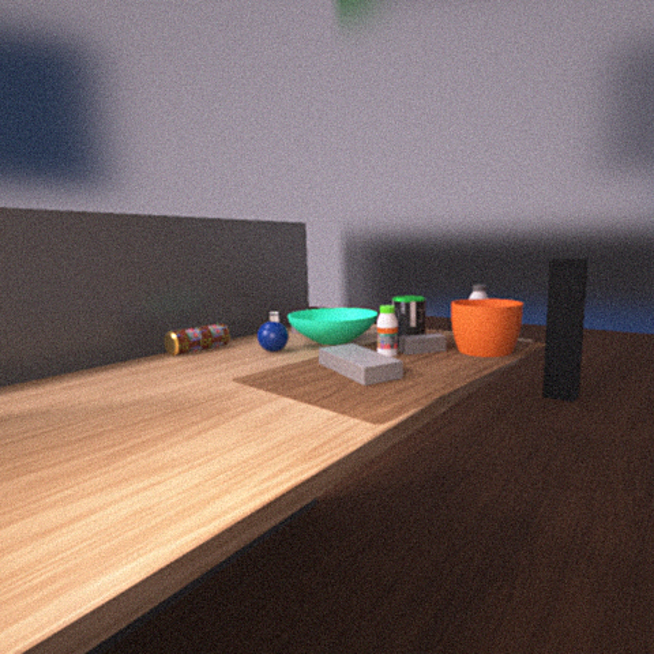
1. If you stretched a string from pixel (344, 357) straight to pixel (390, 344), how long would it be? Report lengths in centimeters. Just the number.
15.5
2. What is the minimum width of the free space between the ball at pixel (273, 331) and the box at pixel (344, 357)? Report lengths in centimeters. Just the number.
12.4
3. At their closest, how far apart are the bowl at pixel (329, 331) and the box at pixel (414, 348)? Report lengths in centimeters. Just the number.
9.0
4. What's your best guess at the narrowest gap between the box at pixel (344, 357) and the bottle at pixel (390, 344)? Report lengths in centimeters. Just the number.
5.5
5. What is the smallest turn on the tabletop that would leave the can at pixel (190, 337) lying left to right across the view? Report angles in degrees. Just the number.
47
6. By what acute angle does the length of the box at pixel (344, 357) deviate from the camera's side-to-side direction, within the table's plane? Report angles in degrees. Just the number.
64
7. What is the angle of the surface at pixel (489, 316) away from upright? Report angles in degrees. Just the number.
2
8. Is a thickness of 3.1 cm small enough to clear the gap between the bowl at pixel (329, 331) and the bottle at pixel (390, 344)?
Yes.
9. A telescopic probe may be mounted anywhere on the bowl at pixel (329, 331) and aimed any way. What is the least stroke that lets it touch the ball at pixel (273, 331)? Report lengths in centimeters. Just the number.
2.6
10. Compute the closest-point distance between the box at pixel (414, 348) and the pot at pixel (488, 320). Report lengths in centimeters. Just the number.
1.7
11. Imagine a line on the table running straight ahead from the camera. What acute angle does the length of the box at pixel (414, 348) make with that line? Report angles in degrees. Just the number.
77
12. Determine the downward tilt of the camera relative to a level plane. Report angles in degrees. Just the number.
10
